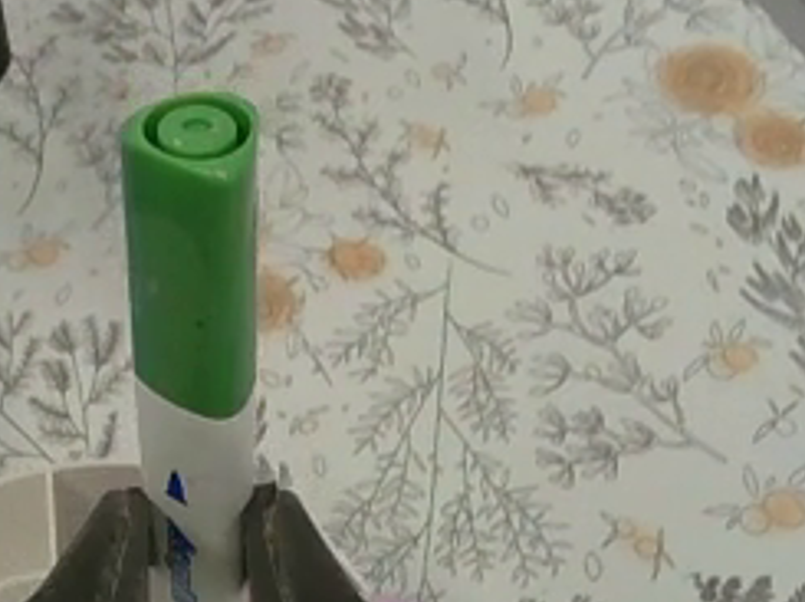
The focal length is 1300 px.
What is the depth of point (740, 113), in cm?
48.7
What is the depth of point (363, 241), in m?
0.473
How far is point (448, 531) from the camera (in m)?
0.395
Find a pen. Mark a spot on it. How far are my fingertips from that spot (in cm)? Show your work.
Where the fingertips would meet: at (202, 523), depth ≈ 14.9 cm
Pen: at (188, 146), depth ≈ 10.7 cm
Forward = object depth - fingertip depth = 10.7 - 14.9 = -4.2 cm
Right of the fingertips ≈ -0.1 cm
Down from the fingertips ≈ -3.7 cm
Total distance = √(forward² + right² + down²) = √((-4.2)² + (-0.1)² + (-3.7)²) = 5.6 cm
